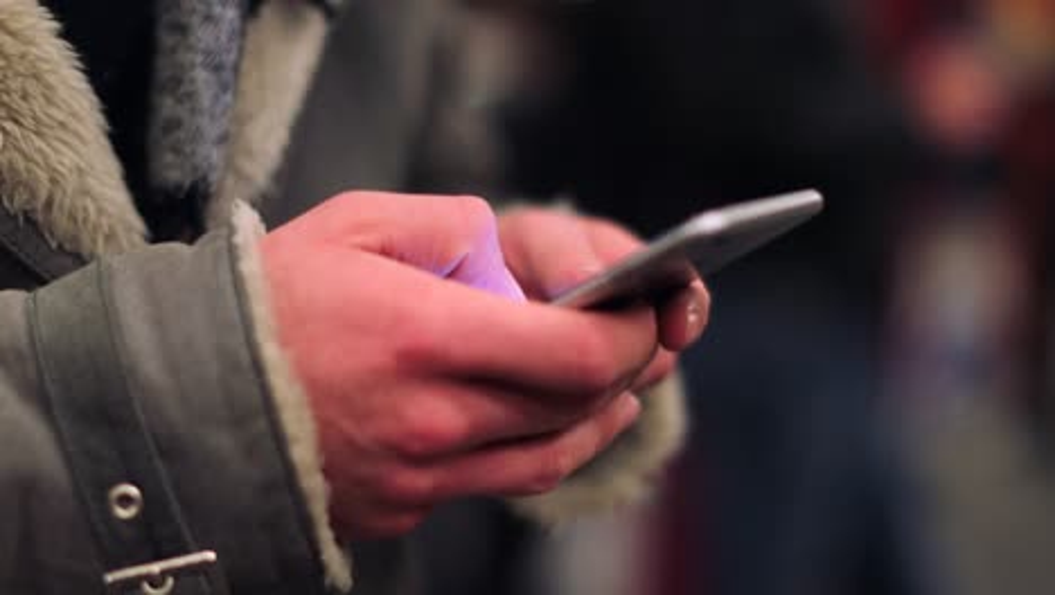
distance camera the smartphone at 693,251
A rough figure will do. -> 69 cm
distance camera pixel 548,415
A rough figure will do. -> 72 cm
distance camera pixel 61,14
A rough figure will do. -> 77 cm
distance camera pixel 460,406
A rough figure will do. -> 70 cm
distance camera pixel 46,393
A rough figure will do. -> 72 cm
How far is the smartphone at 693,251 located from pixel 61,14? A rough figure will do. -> 23 cm
